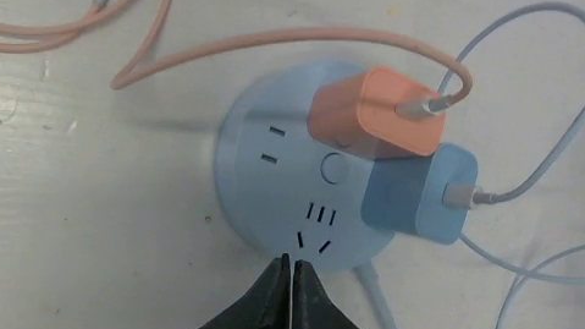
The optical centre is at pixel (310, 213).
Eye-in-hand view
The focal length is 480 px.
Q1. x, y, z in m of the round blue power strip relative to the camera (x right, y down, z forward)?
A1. (-0.009, -0.010, 0.219)

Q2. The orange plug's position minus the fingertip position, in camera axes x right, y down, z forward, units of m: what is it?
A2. (0.023, -0.054, 0.034)

